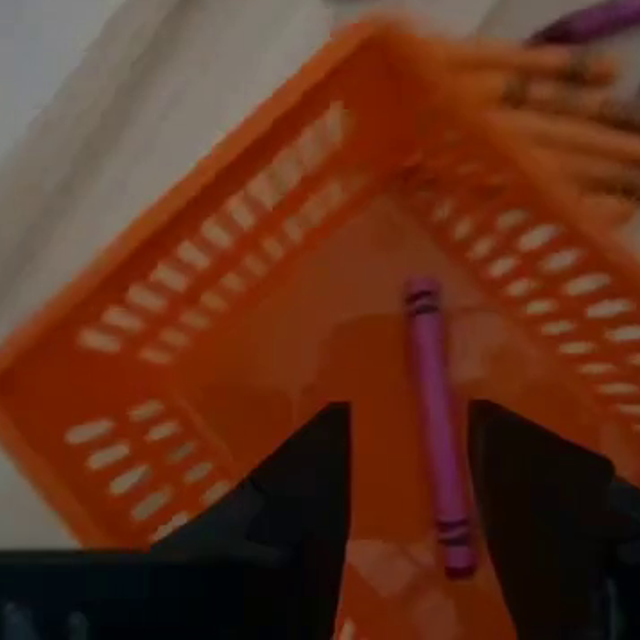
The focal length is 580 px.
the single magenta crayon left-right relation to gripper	Right.
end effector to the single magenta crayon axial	1.7 in.
